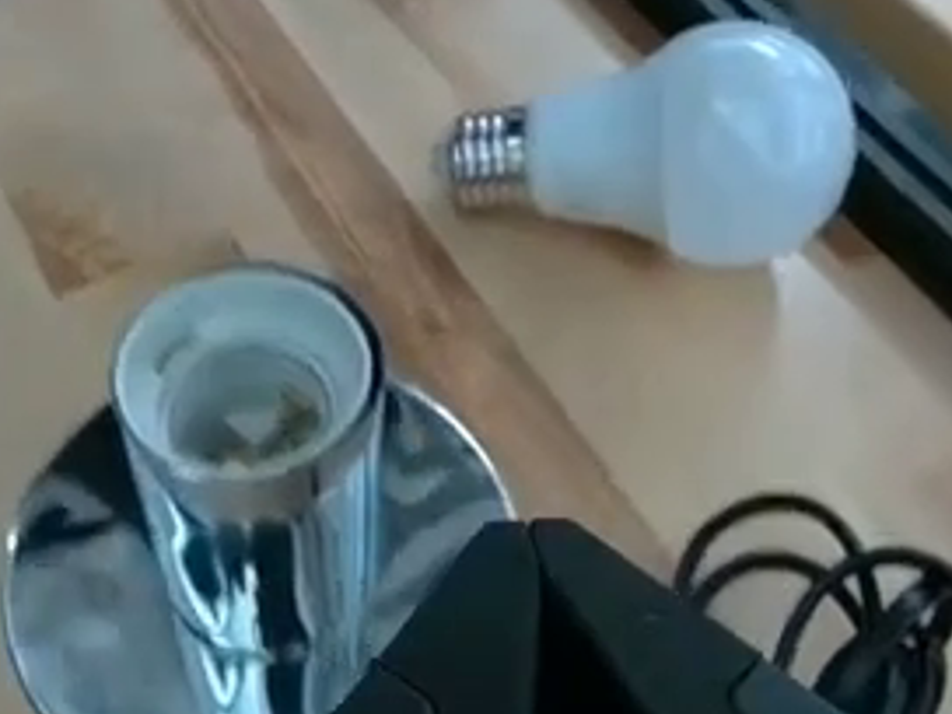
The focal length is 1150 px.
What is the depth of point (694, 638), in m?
0.080
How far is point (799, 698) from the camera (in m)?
0.071
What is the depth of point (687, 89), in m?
0.257
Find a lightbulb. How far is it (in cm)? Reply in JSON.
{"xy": [691, 152], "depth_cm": 25.8}
